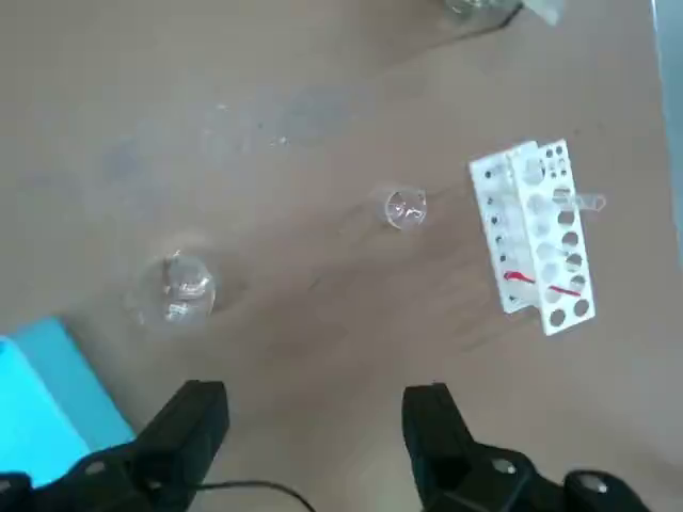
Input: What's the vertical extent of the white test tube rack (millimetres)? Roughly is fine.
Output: ~98 mm
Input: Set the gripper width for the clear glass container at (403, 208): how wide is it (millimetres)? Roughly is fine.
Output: ~64 mm
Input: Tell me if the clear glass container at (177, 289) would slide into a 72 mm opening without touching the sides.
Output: no
